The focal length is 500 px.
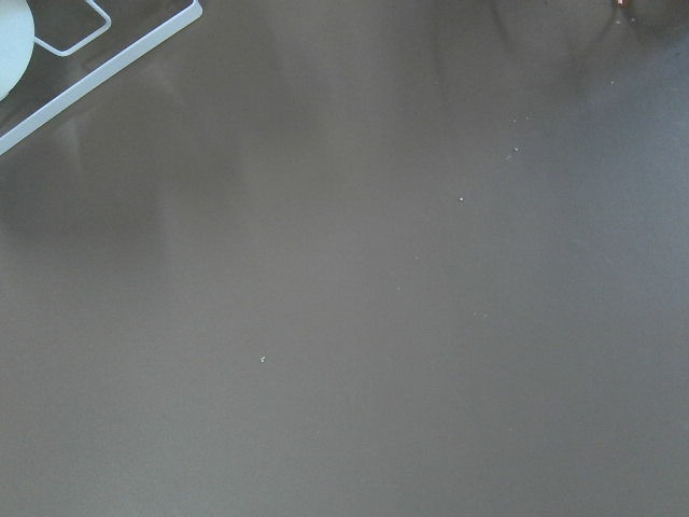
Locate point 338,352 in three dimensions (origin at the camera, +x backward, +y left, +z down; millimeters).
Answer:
(-337, 4, 61)

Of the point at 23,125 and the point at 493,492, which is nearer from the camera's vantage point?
the point at 493,492

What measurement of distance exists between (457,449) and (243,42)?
0.313 metres

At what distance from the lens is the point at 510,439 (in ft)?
1.075

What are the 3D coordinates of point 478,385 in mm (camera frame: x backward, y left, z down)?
(-330, -88, 81)

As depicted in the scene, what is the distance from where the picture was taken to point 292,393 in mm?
338

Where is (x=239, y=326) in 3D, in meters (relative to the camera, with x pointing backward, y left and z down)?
(-0.343, 0.072, 0.045)

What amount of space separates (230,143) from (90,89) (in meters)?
0.109

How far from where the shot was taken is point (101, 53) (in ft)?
1.158

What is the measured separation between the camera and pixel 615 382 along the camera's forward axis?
12.84 inches

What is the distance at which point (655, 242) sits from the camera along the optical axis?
0.329 m

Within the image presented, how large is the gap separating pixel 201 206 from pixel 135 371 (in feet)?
0.405

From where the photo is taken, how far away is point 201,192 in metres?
0.348

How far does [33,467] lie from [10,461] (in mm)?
18

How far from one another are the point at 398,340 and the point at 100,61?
286mm

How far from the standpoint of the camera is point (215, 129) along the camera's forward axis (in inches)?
13.74

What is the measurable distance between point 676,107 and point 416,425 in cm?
27.3

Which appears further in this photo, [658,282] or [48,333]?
[48,333]

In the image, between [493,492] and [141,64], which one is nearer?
[493,492]

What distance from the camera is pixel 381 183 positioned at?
34.1cm

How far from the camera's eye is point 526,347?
0.330m
